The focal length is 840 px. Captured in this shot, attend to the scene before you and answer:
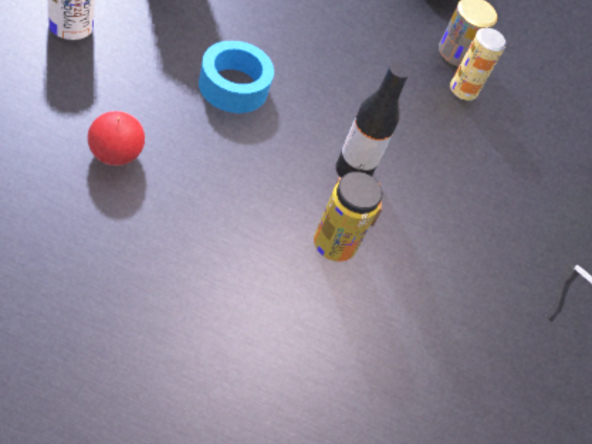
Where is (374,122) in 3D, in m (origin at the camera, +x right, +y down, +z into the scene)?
(0.110, -0.141, 1.173)

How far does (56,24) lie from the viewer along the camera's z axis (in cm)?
130.2

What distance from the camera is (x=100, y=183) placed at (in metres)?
1.193

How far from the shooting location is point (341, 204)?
110.8cm

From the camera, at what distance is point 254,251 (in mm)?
1185

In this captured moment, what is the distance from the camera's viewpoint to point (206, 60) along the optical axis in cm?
130.0

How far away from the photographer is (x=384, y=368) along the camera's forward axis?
3.697ft

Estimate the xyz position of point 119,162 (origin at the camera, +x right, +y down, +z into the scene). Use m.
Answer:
(-0.239, -0.083, 1.184)

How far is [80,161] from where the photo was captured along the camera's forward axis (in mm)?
1207

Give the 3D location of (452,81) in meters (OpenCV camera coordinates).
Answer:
(0.276, -0.249, 1.450)

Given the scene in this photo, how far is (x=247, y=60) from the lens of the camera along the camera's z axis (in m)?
1.345

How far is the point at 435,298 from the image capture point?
120.5cm
